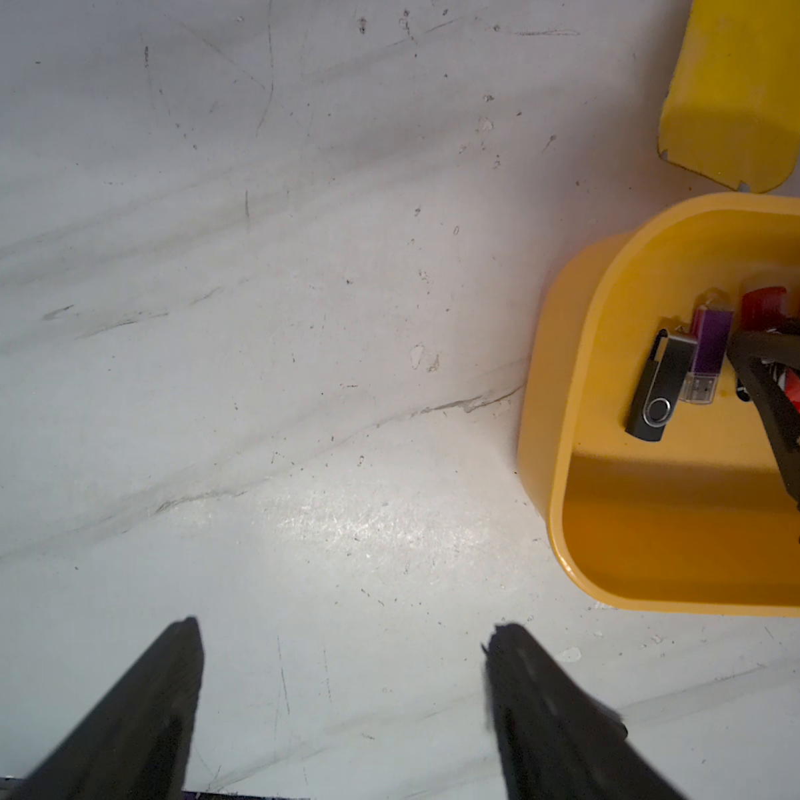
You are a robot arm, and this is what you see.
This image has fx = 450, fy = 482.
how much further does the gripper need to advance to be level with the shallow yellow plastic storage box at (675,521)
13.7 cm
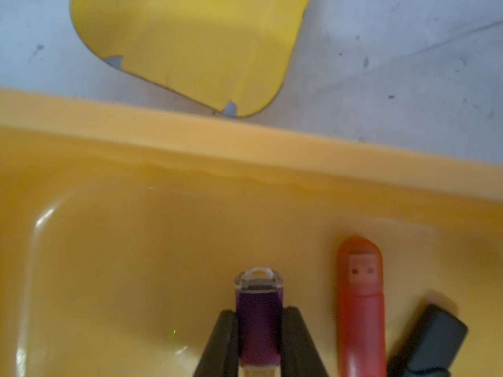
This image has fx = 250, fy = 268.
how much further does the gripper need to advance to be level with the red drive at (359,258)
1.1 cm
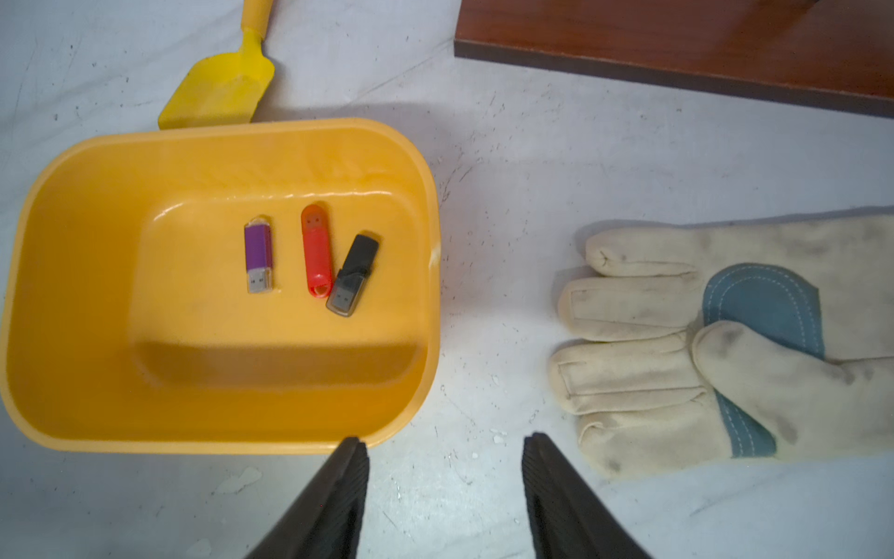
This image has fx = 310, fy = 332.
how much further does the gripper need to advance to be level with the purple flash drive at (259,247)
15.3 cm
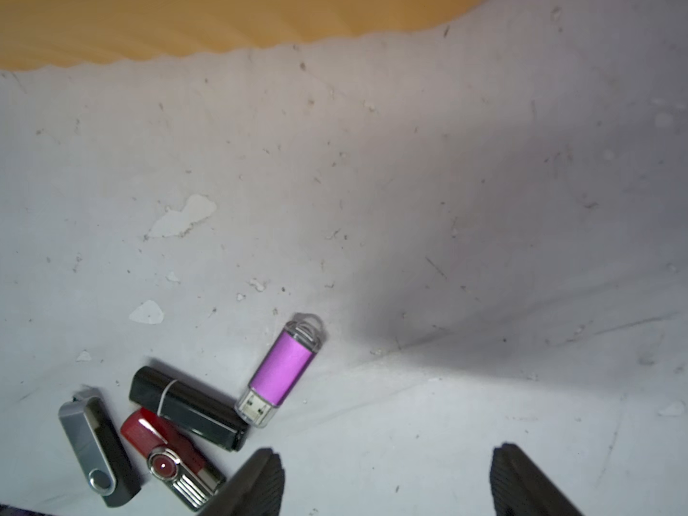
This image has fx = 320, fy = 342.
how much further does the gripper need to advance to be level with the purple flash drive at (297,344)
5.0 cm
